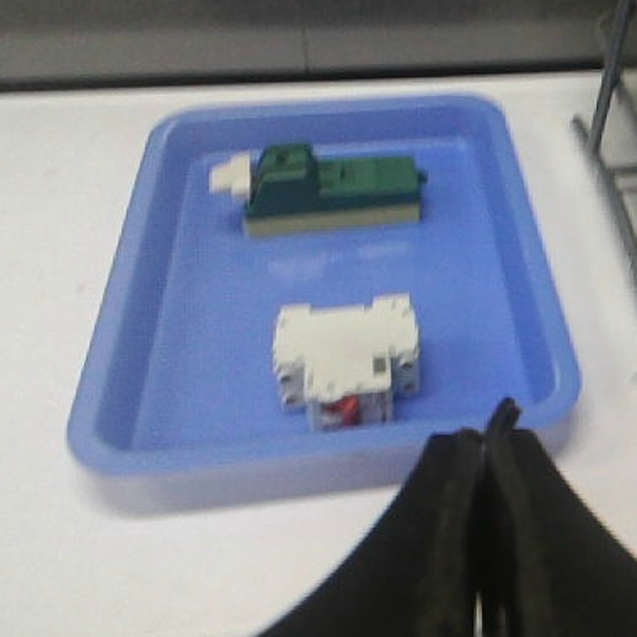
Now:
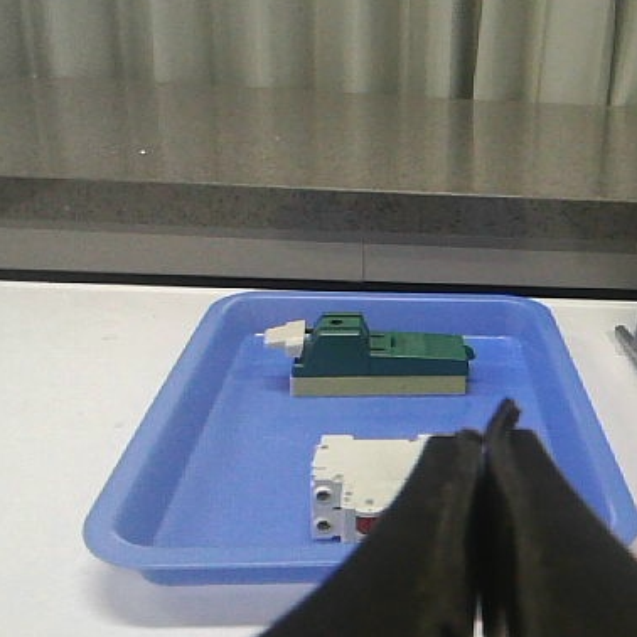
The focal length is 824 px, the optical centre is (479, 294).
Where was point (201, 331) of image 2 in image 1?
[144, 170]
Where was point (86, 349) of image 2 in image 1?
[29, 189]
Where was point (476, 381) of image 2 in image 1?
[429, 204]
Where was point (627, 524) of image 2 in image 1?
[570, 392]
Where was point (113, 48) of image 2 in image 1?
out of view
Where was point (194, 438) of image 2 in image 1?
[157, 303]
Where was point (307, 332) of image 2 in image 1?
[252, 177]
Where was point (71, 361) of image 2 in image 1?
[17, 206]
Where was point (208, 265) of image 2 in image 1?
[136, 67]
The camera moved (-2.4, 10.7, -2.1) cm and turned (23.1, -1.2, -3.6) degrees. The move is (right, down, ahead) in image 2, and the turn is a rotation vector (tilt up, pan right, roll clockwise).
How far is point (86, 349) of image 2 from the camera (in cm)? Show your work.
Match in image 1: (29, 189)
Lens distortion: small
Corrected for the turn = (29, 189) rotated by (-23.1, 1.2, 3.6) degrees = (38, 498)
Disparity in y = 498 - 349 = 149 px
Pixels from centre = 498 - 294 = 204 px
Depth = (focal length × move down - pixels from centre × move ahead) / disparity = (824 × 10.7 - 204 × (-2.1)) / 149 = (8816.8 - (-428.4)) / 149 = 9245.2 / 149 = 62.0 cm
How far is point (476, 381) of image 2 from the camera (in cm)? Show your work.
Match in image 1: (429, 204)
Lens distortion: small
Corrected for the turn = (429, 204) rotated by (-23.1, 1.2, 3.6) degrees = (440, 541)
Disparity in y = 541 - 381 = 160 px
Pixels from centre = 541 - 294 = 247 px
Depth = (focal length × move down - pixels from centre × move ahead) / disparity = (824 × 10.7 - 247 × (-2.1)) / 160 = (8816.8 - (-518.7)) / 160 = 9335.5 / 160 = 58.3 cm
